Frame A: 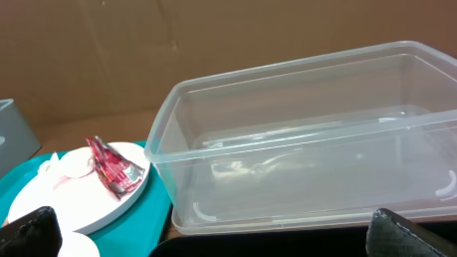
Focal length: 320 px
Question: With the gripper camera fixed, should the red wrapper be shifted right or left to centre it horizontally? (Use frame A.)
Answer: right

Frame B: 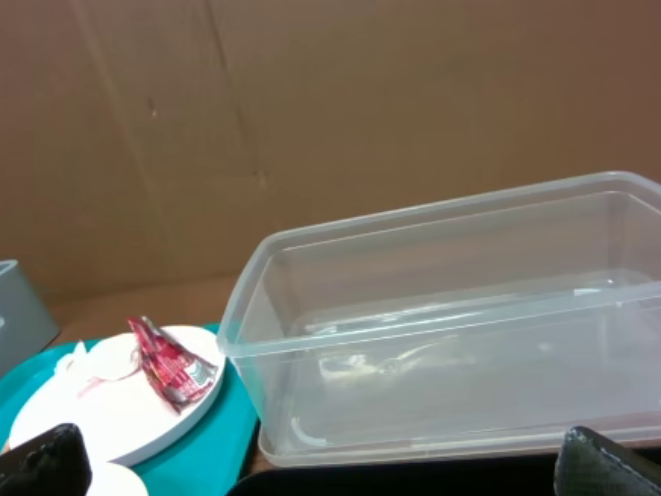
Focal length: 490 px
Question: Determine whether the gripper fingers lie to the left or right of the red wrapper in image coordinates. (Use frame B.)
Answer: right

